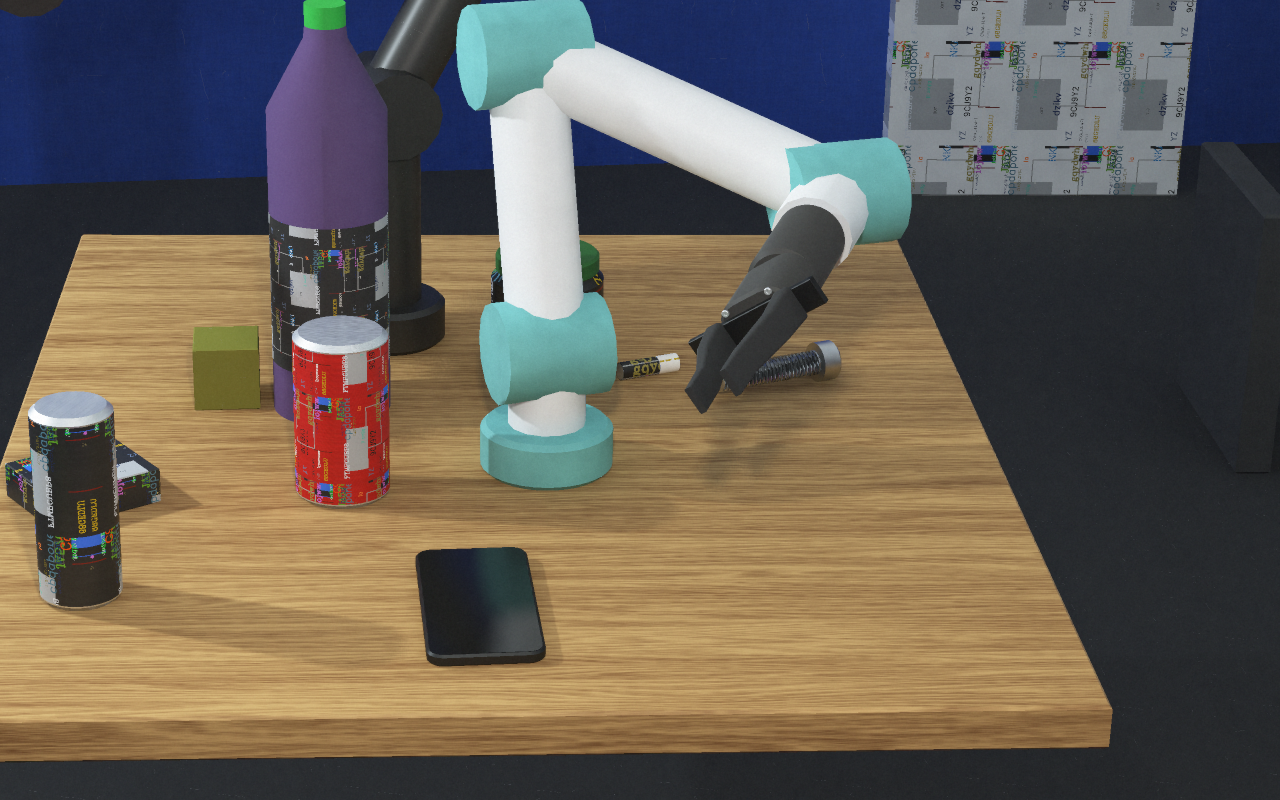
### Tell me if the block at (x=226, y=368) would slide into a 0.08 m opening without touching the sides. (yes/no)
Yes.

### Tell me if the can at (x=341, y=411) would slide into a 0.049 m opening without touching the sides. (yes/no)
No.

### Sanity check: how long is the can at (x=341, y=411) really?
0.13 m.

